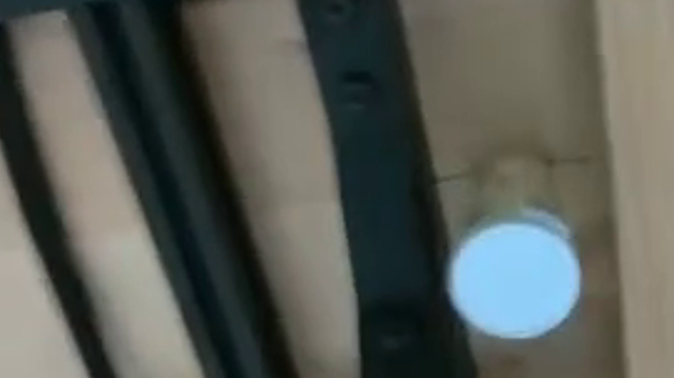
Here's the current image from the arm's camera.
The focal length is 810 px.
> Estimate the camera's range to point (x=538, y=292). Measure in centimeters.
about 15.7 centimeters
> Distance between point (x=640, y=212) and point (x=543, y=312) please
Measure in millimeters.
about 34 millimeters
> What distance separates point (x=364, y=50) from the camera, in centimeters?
about 19.0 centimeters
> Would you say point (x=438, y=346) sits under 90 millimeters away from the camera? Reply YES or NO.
NO
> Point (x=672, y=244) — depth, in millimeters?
about 171 millimeters
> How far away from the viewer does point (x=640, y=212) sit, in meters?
about 0.170 meters
